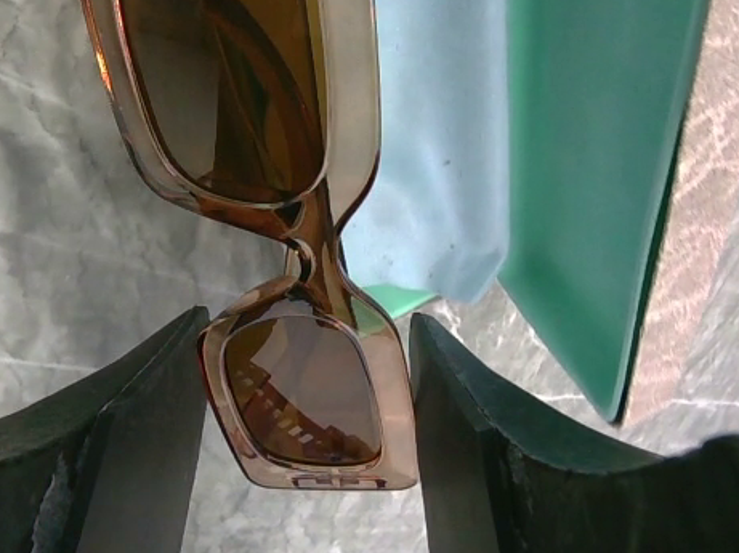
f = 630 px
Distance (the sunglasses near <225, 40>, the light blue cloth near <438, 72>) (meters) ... 0.092
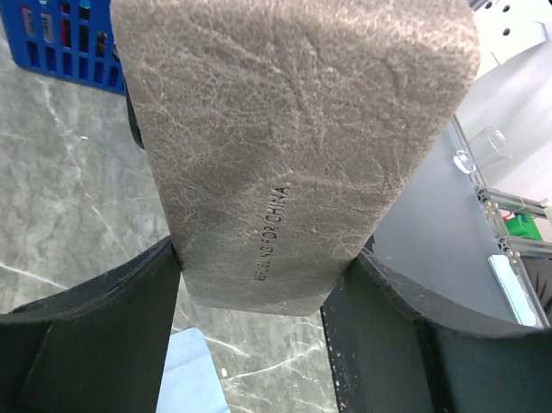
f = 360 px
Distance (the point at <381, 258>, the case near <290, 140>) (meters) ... 0.496
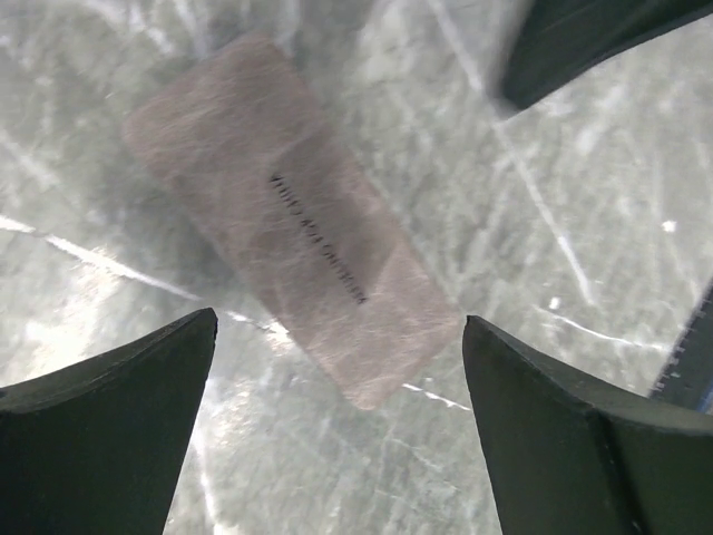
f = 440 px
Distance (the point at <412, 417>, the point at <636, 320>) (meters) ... 0.183
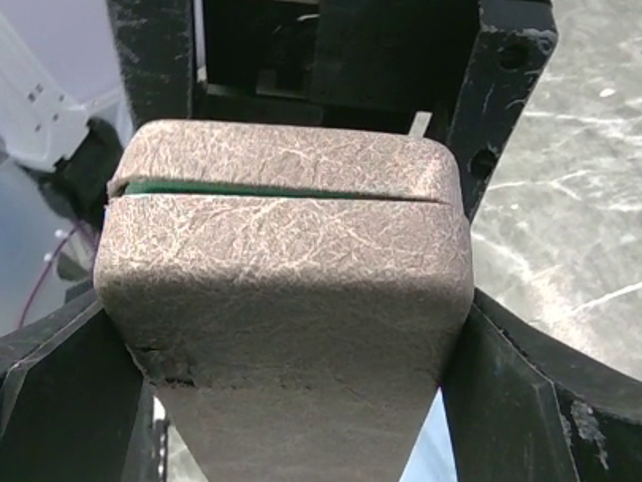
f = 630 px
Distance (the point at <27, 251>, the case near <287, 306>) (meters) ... 0.715
